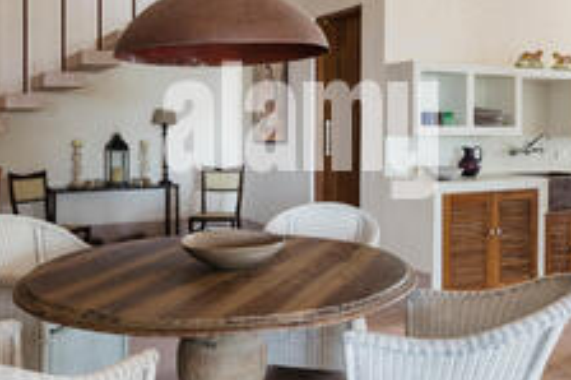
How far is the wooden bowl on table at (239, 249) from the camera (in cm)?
235.0
